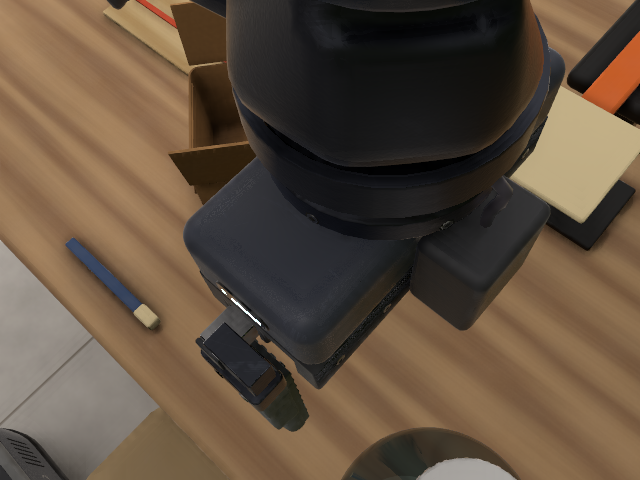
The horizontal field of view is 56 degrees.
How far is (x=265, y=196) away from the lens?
0.503ft

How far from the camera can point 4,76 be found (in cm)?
76.4

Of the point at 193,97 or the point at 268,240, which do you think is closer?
the point at 268,240

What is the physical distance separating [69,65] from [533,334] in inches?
24.92

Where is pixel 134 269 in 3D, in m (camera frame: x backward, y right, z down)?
(-0.627, -0.192, 0.031)

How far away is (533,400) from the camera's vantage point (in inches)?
21.20

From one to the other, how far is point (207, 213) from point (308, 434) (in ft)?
1.402

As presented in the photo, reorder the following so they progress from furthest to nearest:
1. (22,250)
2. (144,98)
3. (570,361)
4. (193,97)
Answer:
(144,98), (22,250), (193,97), (570,361)

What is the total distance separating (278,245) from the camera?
147mm

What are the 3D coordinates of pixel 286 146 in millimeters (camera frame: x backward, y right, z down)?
(-123, -7, -19)

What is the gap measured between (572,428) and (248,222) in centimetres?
47.5

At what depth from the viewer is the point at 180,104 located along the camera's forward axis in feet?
2.369

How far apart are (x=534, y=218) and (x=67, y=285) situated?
568mm

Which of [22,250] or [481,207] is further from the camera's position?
[22,250]

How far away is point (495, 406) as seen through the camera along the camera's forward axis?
1.767 feet

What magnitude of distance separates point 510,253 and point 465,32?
7.8 centimetres

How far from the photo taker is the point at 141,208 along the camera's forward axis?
2.165ft

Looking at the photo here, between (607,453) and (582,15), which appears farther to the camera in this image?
(582,15)

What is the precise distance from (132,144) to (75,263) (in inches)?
6.11

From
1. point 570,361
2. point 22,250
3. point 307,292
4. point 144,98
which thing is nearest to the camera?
point 307,292

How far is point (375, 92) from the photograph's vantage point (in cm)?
9.2

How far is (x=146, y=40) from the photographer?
0.763m

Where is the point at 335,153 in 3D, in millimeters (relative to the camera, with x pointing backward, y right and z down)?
(-108, 3, -15)
